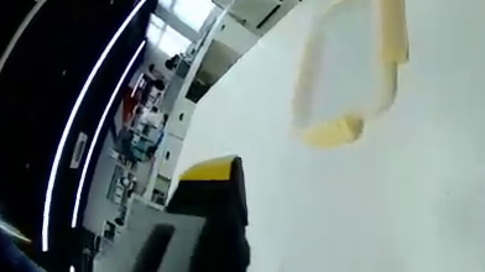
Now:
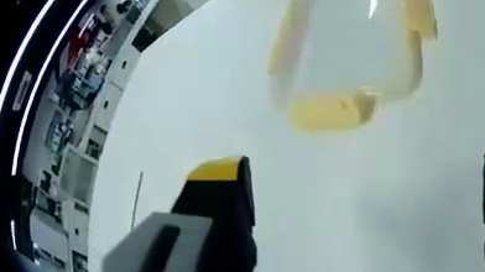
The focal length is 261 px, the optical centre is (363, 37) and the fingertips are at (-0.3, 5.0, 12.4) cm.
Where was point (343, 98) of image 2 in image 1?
[338, 120]
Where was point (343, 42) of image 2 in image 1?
[342, 77]
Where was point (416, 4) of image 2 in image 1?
[392, 37]
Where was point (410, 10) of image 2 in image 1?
[387, 43]
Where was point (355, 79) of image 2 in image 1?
[349, 106]
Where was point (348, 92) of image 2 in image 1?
[343, 116]
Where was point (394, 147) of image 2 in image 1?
[375, 155]
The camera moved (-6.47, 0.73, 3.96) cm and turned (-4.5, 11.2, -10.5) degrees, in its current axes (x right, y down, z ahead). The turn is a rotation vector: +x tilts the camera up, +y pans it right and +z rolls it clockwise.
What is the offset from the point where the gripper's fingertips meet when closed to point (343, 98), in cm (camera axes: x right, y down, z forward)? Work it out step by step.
Match in image 1: (338, 120)
Lens distortion: small
With the camera's turn undone = (338, 120) rotated by (4.5, -11.2, 10.5) degrees = (273, 90)
Disparity in x = 273 − 343 = -70 px
Pixels from centre = 273 − 363 = -90 px
Depth = (focal length × move right − pixels from centre × move ahead) / disparity = (261 × (-6.47) − (-90) × 3.96) / (-70) = (-1688.67 − (-356.4)) / (-70) = -1332.27 / (-70) = 19.0 cm
Right of the camera = (x − centre x) × depth / focal length = (343 − 363) × 19.0 / 261 = -1.5 cm
Down from the camera = (y − centre y) × depth / focal length = (98 − 37) × 19.0 / 261 = 4.4 cm
From the fingertips = (right, down, depth) − fingertips = (-1.5, 4.4, 19.0) − (-0.3, 5.0, 12.4) = (-1.2, -0.6, 6.6) cm
Between the fingers? no
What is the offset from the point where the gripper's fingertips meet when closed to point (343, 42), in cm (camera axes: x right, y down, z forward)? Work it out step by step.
Match in image 1: (342, 77)
Lens distortion: small
With the camera's turn undone = (342, 77) rotated by (4.5, -11.2, 10.5) degrees = (284, 48)
Disparity in x = 284 − 343 = -59 px
Pixels from centre = 284 − 363 = -79 px
Depth = (focal length × move right − pixels from centre × move ahead) / disparity = (261 × (-6.47) − (-79) × 3.96) / (-59) = (-1688.67 − (-312.84)) / (-59) = -1375.83 / (-59) = 23.3 cm
Right of the camera = (x − centre x) × depth / focal length = (343 − 363) × 23.3 / 261 = -1.8 cm
Down from the camera = (y − centre y) × depth / focal length = (42 − 37) × 23.3 / 261 = 0.4 cm
From the fingertips = (right, down, depth) − fingertips = (-1.8, 0.4, 23.3) − (-0.3, 5.0, 12.4) = (-1.5, -4.6, 10.9) cm
Between the fingers? no
